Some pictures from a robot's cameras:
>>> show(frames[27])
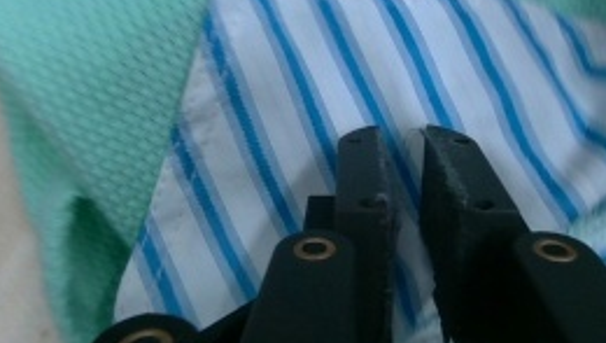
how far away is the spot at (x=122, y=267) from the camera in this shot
0.101 metres

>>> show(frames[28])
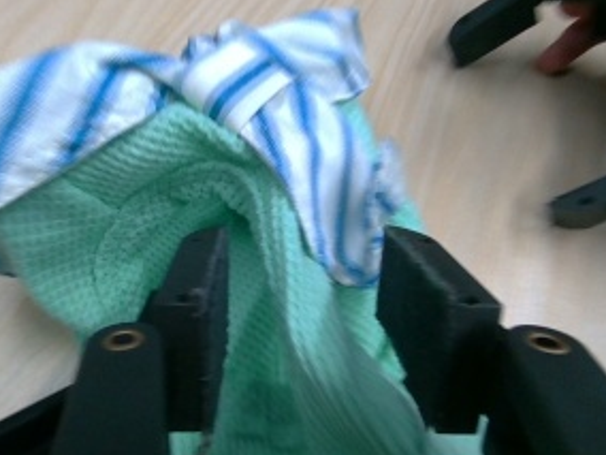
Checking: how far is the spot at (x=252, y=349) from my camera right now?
0.115 metres

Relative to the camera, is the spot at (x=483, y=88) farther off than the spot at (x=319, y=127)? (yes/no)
yes

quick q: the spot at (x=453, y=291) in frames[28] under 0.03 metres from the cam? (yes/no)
no

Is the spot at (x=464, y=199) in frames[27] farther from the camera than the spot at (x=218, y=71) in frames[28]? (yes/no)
no

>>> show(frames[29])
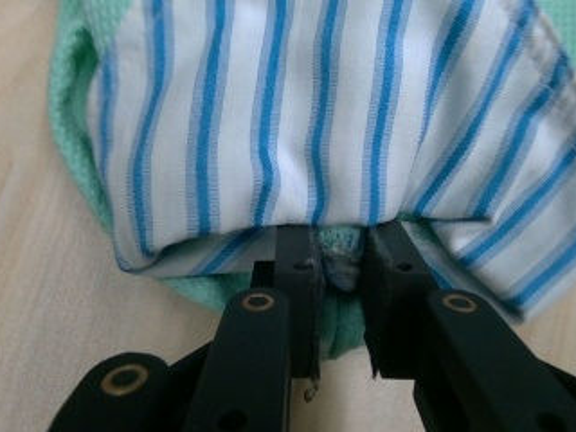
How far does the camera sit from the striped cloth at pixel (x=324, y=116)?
0.087 metres

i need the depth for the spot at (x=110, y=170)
0.090 metres

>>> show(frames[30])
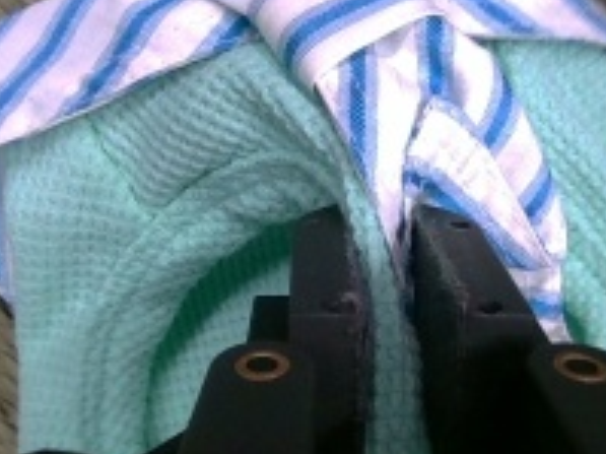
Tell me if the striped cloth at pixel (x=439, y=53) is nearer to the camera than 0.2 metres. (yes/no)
yes

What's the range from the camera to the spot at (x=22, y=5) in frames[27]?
0.108 metres

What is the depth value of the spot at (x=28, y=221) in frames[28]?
0.103 metres

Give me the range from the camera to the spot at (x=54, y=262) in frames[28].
0.097 metres

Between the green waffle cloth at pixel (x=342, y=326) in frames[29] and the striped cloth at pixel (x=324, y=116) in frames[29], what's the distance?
0.050 metres

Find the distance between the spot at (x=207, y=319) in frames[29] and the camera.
0.095 metres

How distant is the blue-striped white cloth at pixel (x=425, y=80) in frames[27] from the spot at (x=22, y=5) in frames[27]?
0.085 metres

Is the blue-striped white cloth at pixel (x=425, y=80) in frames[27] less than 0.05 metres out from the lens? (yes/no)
no

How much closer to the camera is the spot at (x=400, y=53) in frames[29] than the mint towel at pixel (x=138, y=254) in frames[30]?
0.028 metres

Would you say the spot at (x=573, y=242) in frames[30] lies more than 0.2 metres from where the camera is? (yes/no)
no

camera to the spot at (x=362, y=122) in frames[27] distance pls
0.102 metres

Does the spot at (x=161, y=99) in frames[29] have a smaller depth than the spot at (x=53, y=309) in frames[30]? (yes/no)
yes

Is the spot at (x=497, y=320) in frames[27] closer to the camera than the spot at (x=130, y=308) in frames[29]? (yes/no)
yes

